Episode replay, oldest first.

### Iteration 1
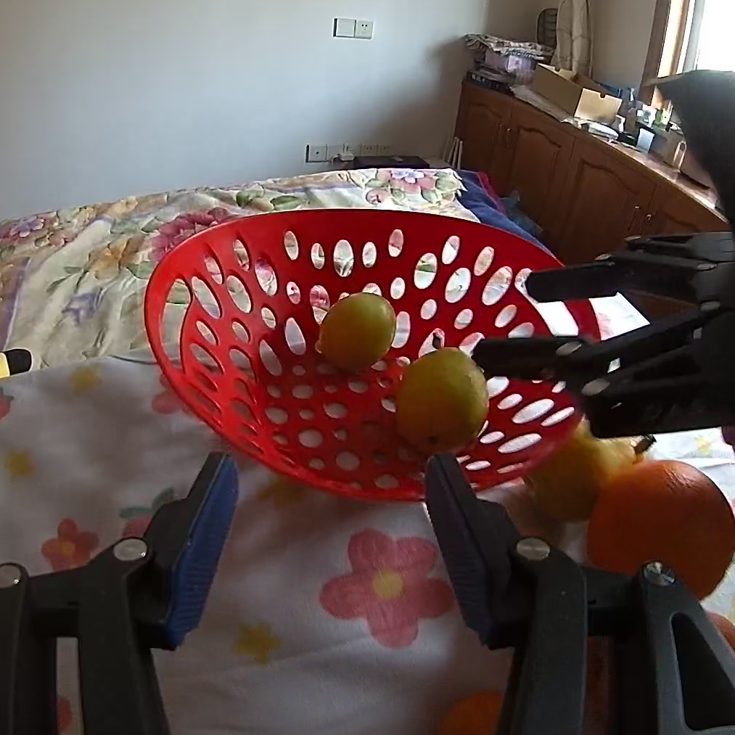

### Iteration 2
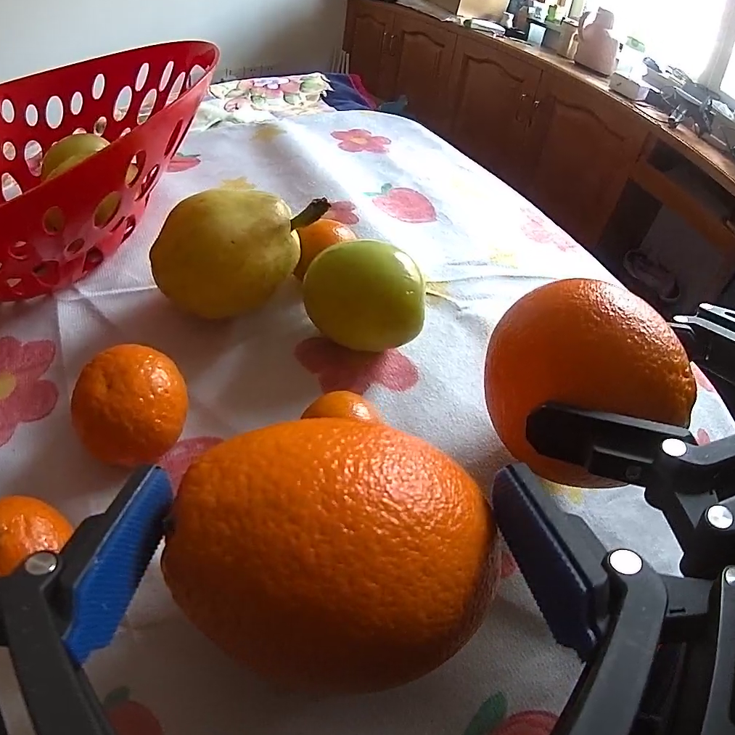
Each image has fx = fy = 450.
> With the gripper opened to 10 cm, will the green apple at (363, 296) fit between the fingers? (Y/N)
Y
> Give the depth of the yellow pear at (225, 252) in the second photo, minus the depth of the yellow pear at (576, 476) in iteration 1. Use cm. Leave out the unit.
-3.3
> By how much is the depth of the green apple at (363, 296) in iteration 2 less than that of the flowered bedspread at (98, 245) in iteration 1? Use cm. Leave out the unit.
73.5
